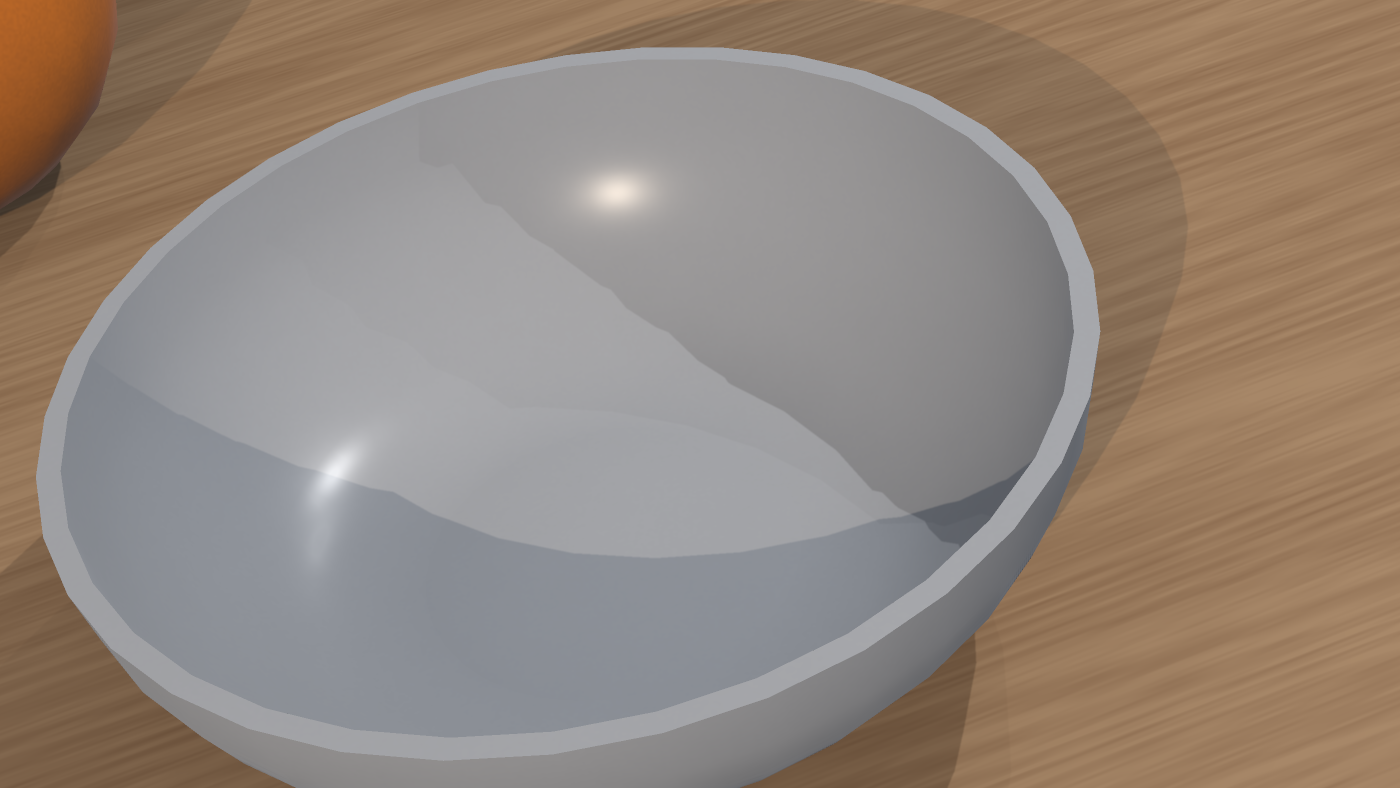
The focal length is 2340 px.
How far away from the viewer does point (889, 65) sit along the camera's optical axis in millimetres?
390

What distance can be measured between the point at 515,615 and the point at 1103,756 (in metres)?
0.077

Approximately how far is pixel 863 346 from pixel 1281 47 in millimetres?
104

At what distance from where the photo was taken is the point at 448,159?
33.3 centimetres

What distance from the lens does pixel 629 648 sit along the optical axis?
29.4 centimetres

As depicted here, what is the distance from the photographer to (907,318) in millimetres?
316

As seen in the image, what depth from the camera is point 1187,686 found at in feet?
0.922

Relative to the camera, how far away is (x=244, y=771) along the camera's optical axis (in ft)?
0.963

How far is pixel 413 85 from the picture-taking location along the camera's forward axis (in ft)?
1.338

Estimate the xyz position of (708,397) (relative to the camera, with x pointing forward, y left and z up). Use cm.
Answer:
(32.7, -0.1, 0.0)

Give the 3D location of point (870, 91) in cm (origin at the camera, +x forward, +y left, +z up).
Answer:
(31.4, -2.3, 4.1)

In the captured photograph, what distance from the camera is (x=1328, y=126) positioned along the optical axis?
0.359m

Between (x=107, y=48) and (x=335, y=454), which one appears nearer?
(x=335, y=454)

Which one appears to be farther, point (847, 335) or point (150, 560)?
point (847, 335)

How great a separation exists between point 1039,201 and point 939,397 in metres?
0.032

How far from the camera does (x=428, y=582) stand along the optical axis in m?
0.308

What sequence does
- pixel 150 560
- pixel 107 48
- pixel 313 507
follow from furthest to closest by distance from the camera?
pixel 107 48 > pixel 313 507 > pixel 150 560

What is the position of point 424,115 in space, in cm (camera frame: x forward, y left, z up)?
(33.0, 3.9, 3.9)

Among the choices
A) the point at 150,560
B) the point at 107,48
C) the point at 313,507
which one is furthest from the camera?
the point at 107,48

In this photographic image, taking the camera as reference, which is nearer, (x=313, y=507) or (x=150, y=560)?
(x=150, y=560)

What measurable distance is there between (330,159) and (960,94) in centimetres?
11.0

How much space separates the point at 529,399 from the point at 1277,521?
0.105 metres

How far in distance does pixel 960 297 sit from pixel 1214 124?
7.7cm
